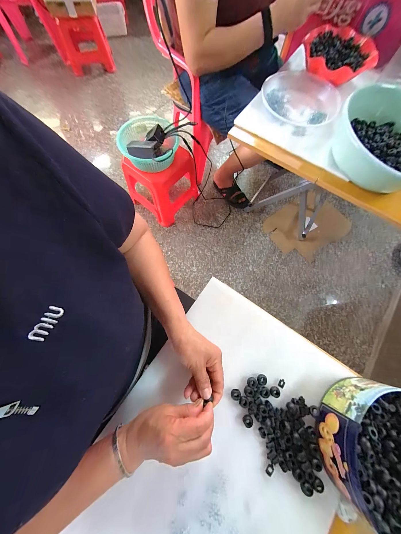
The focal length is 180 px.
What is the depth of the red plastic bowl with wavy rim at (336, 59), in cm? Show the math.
Opposite edges: (305, 55), (378, 55)
Physical size ≈ 25.4 cm
Apparent size = 378 - 305 = 73 px
Depth = focal length * physical size / apparent size = 180 * 25.4 / 73 = 62.6 cm
